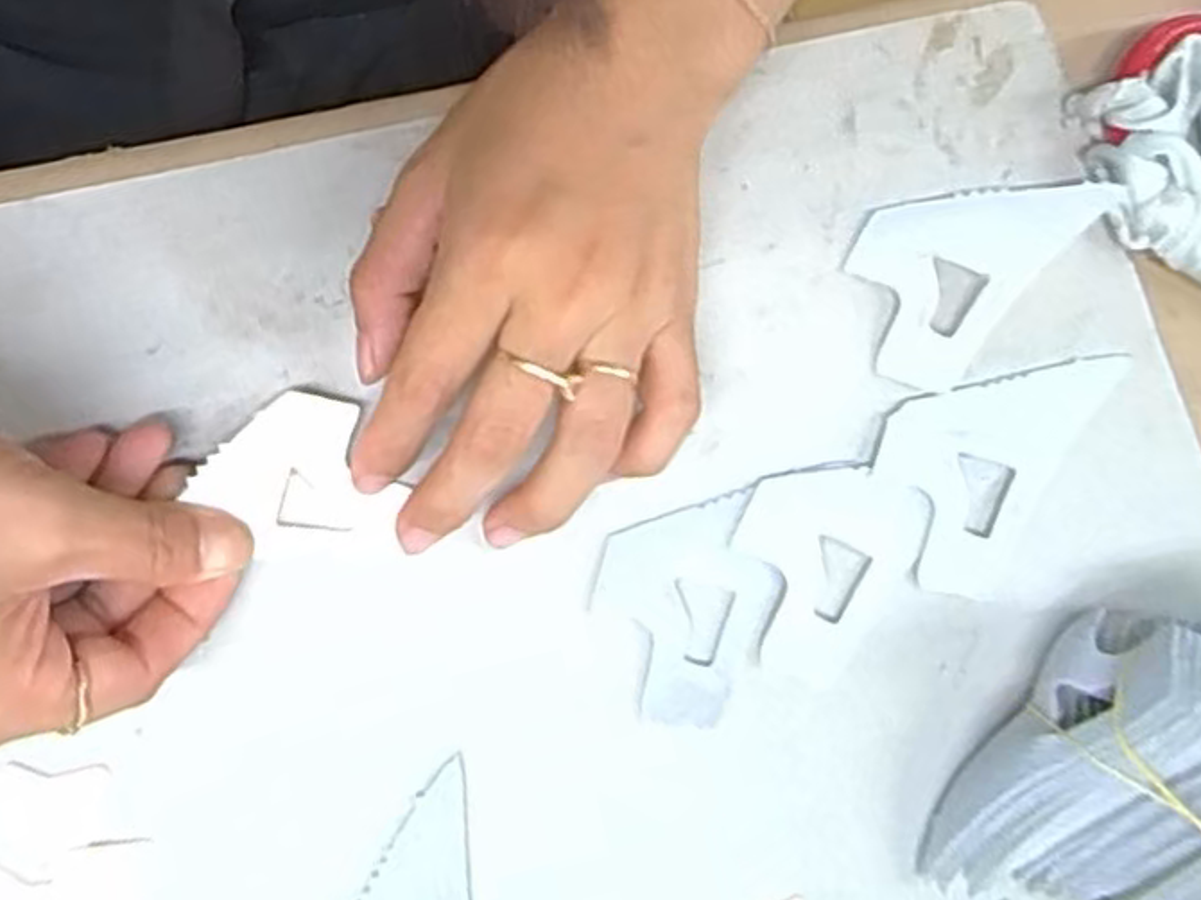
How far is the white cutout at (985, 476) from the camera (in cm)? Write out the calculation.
Edges: (1076, 358), (941, 593)
Real size ≈ 7.4 cm
Size in pixels = √((1076 − 941)² + (593 − 358)²) = 271 px
Focal length ≈ 1130 px
Depth = focal length × real size ÷ size in pixels = 1130 × 7.4 ÷ 271 = 30.9 cm
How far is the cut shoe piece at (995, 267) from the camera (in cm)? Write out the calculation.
Edges: (1087, 181), (905, 386)
Real size ≈ 7.8 cm
Size in pixels = √((1087 − 905)² + (386 − 181)²) = 274 px
Depth = focal length × real size ÷ size in pixels = 1130 × 7.8 ÷ 274 = 32.2 cm
